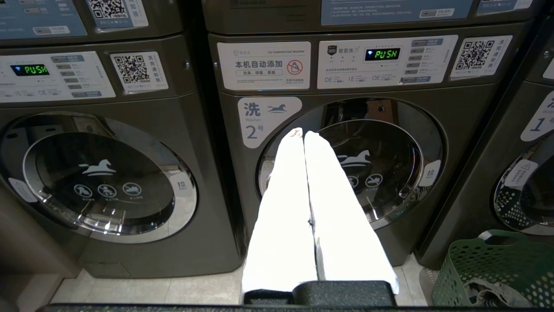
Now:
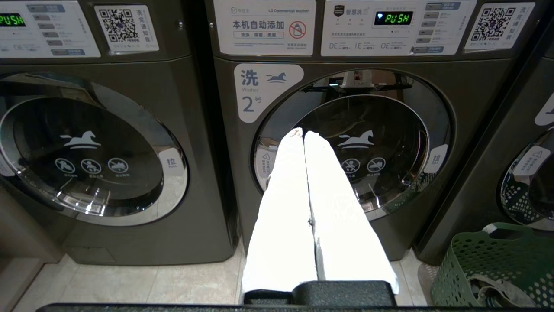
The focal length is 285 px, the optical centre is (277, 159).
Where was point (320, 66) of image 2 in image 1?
[316, 97]
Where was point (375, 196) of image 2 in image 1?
[373, 209]
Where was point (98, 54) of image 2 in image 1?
[113, 95]
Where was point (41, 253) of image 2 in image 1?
[60, 269]
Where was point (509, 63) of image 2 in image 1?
[493, 88]
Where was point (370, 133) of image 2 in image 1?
[367, 153]
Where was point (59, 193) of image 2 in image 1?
[79, 216]
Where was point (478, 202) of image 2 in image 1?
[473, 211]
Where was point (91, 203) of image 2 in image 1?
[108, 223]
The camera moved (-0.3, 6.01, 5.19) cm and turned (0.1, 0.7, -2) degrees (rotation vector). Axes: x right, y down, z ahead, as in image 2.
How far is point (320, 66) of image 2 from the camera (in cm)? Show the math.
In image 1: (316, 97)
Lens distortion: small
Corrected for the turn = (316, 97) rotated by (-0.1, -0.7, 2) degrees = (315, 99)
Shift in y = 99 - 66 = 33 px
Pixels from centre = 99 - 159 = -60 px
Depth = (focal length * move down - pixels from centre * move ahead) / shift = (285 * 6.01 - (-60) * 5.19) / 33 = (1712.85 - (-311.4)) / 33 = 2024.25 / 33 = 61.3 cm
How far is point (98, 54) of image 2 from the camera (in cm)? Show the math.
In image 1: (113, 95)
Lens distortion: small
Corrected for the turn = (113, 95) rotated by (-0.1, -0.7, 2) degrees = (111, 89)
Shift in y = 89 - 54 = 35 px
Pixels from centre = 89 - 159 = -70 px
Depth = (focal length * move down - pixels from centre * move ahead) / shift = (285 * 6.01 - (-70) * 5.19) / 35 = (1712.85 - (-363.3)) / 35 = 2076.15 / 35 = 59.3 cm
